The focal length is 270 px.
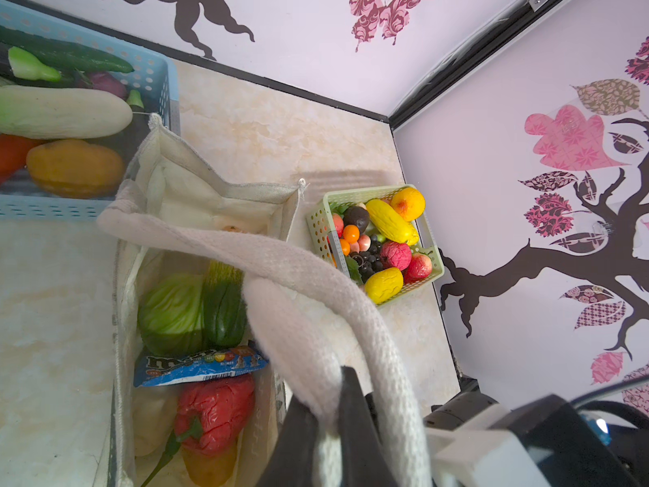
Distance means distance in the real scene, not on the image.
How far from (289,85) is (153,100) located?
331 mm

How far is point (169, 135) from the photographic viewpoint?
216 mm

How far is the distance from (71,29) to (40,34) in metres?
0.032

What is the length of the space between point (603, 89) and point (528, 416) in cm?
69.3

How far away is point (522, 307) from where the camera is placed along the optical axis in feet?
2.079

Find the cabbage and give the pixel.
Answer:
[170, 311]

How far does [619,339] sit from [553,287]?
0.399 ft

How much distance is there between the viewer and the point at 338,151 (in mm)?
643

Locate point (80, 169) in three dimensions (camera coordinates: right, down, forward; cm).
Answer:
(-27.6, -7.8, 30.2)

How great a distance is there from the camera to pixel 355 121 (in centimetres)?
71.0

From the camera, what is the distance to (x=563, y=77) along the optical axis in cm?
54.2

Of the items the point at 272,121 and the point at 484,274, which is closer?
the point at 272,121

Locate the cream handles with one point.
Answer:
[309, 274]

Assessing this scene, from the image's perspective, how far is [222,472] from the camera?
0.299 metres

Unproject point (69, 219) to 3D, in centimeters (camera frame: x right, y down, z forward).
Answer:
(-31.1, -2.7, 32.8)

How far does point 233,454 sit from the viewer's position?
305 millimetres

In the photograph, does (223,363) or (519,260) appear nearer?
(223,363)

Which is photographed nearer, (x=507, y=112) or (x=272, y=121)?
(x=272, y=121)

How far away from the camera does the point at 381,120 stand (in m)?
0.823
